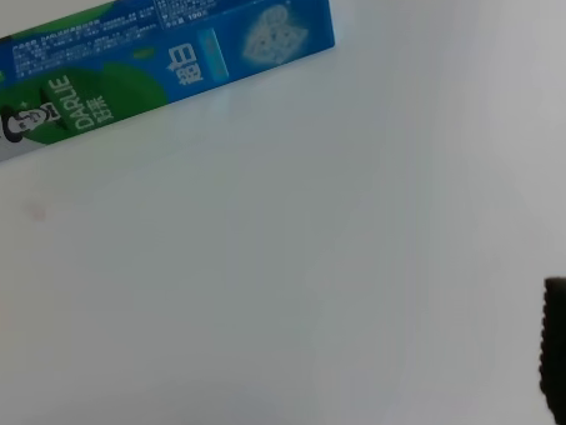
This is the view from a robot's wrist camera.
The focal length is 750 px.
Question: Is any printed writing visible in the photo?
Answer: Yes, there is printed writing visible.

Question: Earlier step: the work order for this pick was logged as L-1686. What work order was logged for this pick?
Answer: The work order was logged as L-1686.

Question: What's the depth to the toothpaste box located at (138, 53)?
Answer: 0.428 metres.

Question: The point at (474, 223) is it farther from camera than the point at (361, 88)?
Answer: No.

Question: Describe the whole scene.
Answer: A blue and green DARLIE toothpaste box lies at an angle in the upper left, partly cut off by the edge of the photo. Most of the view is a plain, pale surface. A dark object with a ridged edge shows at the lower right.

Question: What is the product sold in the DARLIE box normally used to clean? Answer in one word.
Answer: Teeth

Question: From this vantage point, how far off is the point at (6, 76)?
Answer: 0.417 metres.

